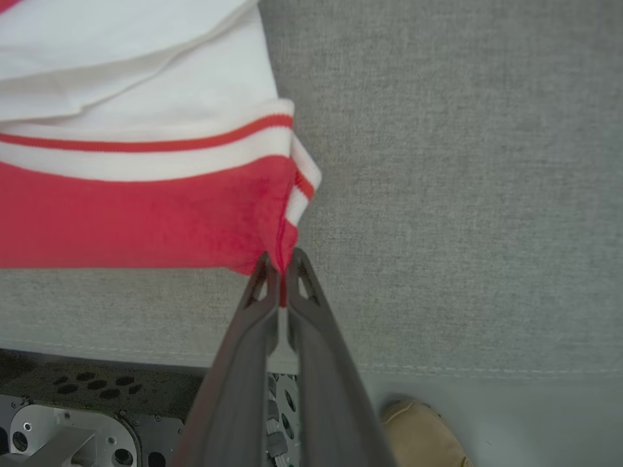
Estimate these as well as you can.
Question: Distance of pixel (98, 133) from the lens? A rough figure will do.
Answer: ~11 cm

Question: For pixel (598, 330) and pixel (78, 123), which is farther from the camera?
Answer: pixel (598, 330)

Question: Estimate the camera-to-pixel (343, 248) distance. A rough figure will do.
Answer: ~13 cm

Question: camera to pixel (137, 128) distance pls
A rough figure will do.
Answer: ~11 cm

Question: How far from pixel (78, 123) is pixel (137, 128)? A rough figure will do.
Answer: ~2 cm

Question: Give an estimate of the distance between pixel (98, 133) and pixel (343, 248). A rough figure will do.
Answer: ~10 cm

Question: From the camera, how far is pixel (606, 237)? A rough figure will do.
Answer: ~13 cm

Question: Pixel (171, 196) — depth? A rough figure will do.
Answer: ~11 cm

